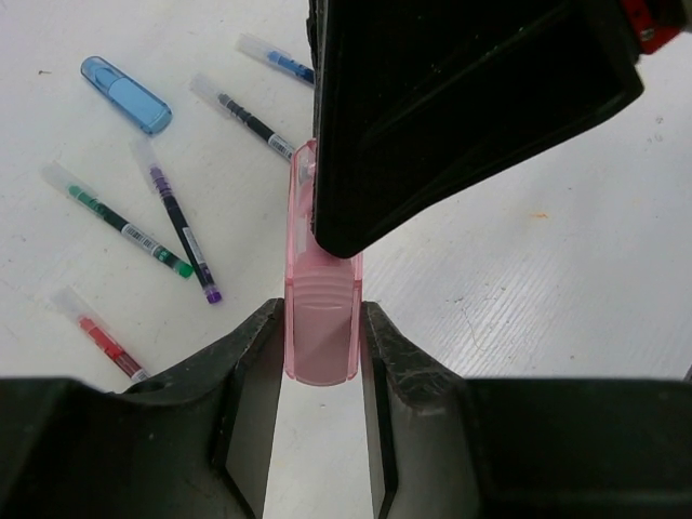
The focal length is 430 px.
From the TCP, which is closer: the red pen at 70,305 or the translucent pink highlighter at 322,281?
The translucent pink highlighter
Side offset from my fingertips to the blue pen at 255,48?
Left 6.3 cm
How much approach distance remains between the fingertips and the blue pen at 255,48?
26.8 cm
